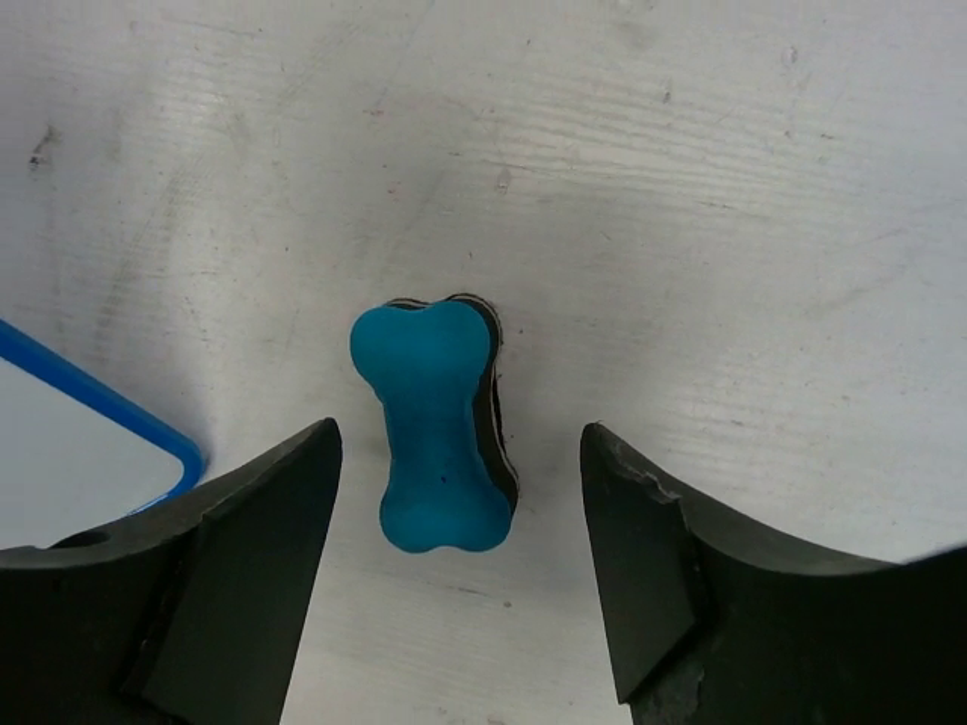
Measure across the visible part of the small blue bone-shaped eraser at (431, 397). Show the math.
Actual size ≈ 6.8 cm
Edges: (421, 303), (447, 543)
Size in the image = √((447 - 421)² + (543 - 303)²) = 241 px
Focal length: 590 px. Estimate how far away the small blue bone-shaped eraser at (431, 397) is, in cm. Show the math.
Distance = focal length · actual size / size in the image = 590 · 6.8 / 241 = 16.6 cm
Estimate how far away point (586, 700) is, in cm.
19.9
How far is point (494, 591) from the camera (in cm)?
19.4
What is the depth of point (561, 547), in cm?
18.7
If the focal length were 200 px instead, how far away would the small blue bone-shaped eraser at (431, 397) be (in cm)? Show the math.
Distance = focal length · actual size / size in the image = 200 · 6.8 / 241 = 5.6 cm
